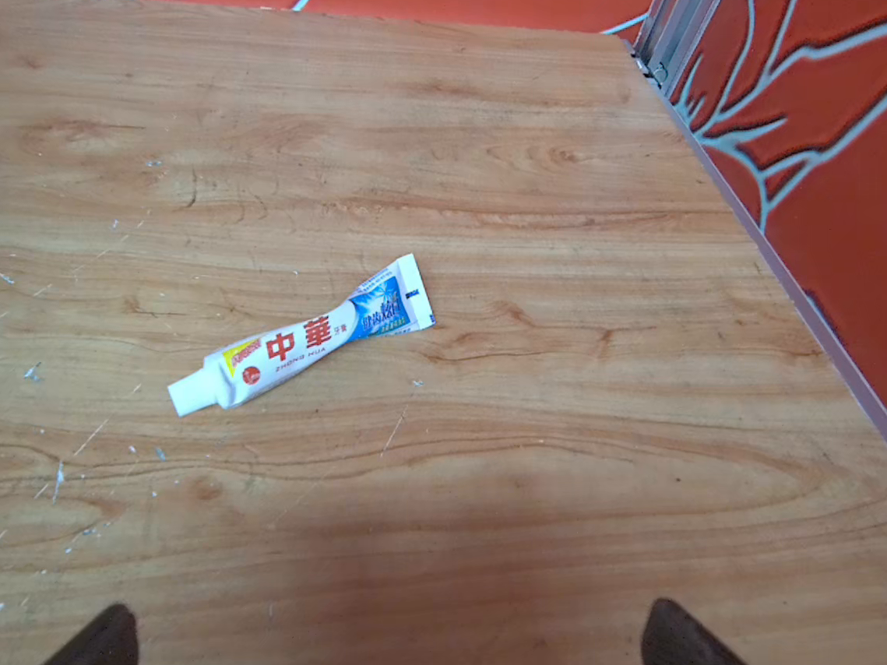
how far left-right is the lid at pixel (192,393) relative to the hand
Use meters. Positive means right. -0.069
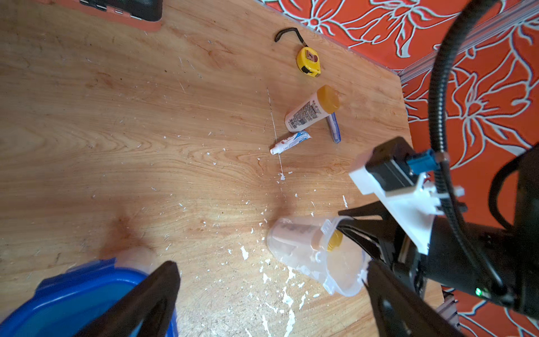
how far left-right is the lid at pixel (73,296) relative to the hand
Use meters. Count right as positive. -0.112
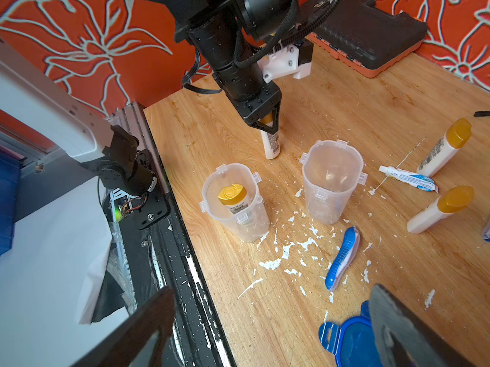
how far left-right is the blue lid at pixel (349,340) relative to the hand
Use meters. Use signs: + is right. 0.109
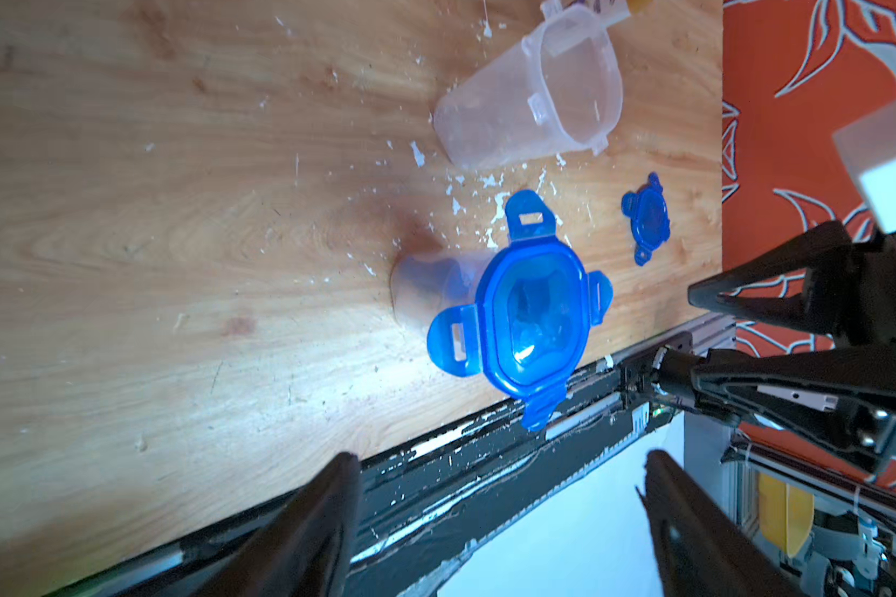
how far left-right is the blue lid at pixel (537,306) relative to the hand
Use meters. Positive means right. 0.020
